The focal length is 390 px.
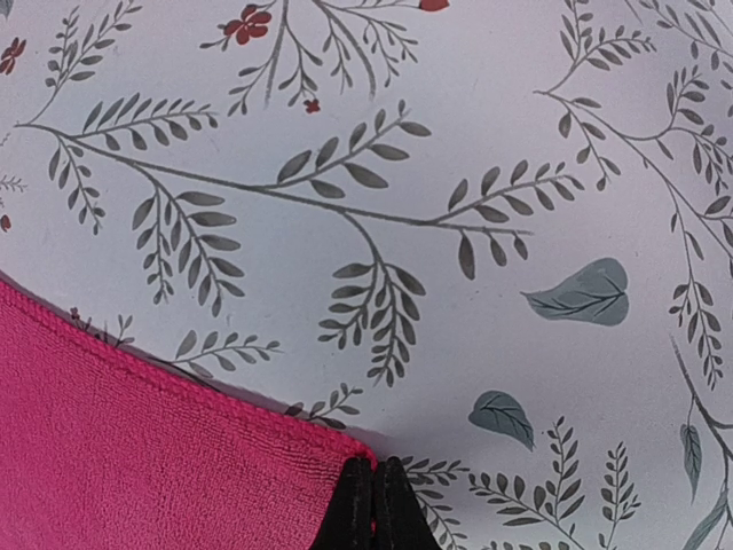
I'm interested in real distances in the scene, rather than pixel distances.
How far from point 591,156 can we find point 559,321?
0.04 meters

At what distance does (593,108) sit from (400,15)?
0.06 meters

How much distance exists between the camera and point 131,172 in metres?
0.09

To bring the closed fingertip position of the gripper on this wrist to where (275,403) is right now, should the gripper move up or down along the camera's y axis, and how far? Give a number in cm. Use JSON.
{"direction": "up", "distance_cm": 1.9}

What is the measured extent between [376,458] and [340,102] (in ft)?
0.30

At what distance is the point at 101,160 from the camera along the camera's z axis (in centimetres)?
9.2

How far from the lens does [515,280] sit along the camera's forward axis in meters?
0.09

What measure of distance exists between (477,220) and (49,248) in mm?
126

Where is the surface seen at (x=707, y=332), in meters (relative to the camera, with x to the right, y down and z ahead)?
(0.107, 0.019, 0.090)

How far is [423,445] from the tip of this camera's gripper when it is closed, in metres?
0.01

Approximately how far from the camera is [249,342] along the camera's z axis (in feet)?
0.31

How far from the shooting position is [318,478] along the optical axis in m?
0.09

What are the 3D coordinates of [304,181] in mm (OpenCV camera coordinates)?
(-15, -22, 91)

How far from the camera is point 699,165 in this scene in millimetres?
87

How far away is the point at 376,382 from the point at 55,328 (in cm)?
10.1

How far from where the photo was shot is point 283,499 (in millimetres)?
94

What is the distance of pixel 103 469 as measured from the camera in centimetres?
9.6

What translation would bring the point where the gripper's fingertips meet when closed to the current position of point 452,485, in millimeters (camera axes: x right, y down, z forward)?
(22, 6, 2)

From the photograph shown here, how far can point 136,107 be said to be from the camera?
0.09 metres

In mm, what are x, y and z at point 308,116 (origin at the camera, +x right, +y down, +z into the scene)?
(-15, -39, 90)

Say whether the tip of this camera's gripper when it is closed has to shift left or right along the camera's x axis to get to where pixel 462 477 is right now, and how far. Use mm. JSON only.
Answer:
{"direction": "right", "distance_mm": 24}

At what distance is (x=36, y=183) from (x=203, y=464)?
104mm
